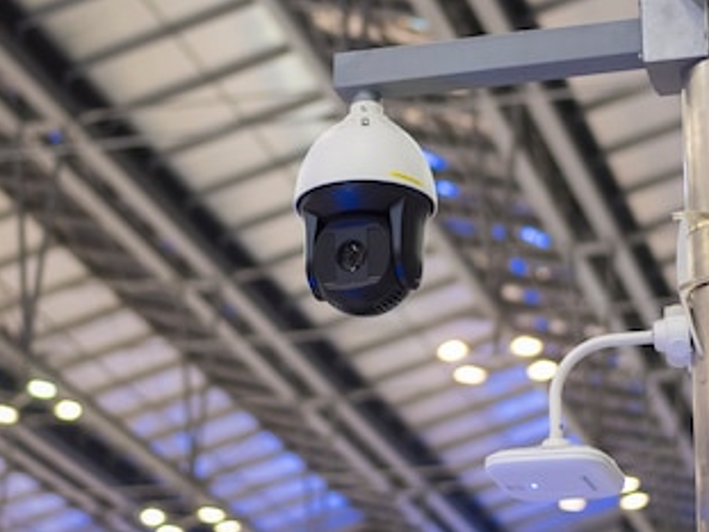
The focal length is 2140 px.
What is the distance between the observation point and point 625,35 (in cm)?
463

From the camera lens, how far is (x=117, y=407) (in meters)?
37.6

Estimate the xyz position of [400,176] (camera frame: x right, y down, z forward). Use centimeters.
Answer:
(10, -20, 472)

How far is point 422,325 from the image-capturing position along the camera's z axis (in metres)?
35.1

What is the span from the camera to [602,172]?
3023 cm

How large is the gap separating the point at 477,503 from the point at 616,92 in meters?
17.8

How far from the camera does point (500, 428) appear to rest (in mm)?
39992

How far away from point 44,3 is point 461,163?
6.14 m

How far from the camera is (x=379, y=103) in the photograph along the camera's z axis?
191 inches

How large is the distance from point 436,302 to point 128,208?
6340 mm

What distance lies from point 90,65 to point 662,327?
2263cm

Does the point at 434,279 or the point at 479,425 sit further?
the point at 479,425

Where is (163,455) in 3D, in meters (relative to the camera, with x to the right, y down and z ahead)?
(-3.50, 3.45, 39.11)

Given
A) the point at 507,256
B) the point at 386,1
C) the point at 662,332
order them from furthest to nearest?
the point at 507,256 > the point at 386,1 > the point at 662,332

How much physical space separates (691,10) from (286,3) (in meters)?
19.8

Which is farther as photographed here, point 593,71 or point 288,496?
point 288,496

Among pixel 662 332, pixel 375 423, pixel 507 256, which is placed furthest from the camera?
pixel 375 423

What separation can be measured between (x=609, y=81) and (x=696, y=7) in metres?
23.3

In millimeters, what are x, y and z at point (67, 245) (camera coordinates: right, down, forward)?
(-4272, -304, 31731)

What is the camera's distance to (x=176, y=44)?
2634cm

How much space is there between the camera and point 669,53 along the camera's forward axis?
14.9ft

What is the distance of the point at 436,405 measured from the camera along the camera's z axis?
1532 inches

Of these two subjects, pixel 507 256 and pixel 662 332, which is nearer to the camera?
pixel 662 332
